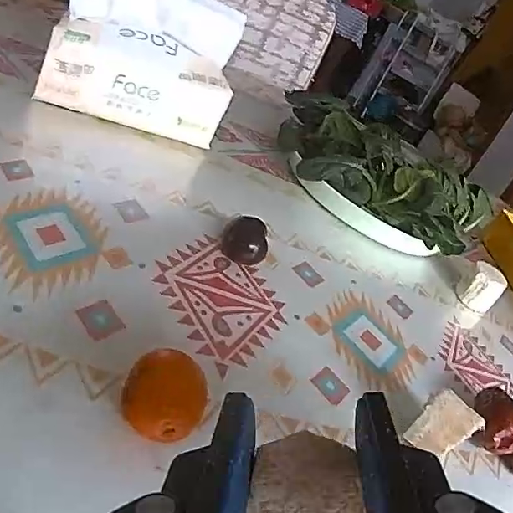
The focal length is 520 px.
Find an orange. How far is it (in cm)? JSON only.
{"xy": [165, 396], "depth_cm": 15.6}
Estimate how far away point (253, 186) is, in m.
0.36
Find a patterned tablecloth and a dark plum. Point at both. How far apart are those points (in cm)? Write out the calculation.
Patterned tablecloth: pixel (40, 246), depth ≈ 21.2 cm
Dark plum: pixel (244, 239), depth ≈ 27.0 cm
Difference across the image ≈ 8.9 cm
Depth difference = 27.0 - 21.2 = 5.8 cm
Total distance = √(difference across the image² + depth difference²) = √(8.9² + 5.8²) = 10.6 cm
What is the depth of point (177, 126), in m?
0.34
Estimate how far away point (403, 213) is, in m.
0.39
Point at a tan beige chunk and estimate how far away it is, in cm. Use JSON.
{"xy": [305, 493], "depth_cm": 10.6}
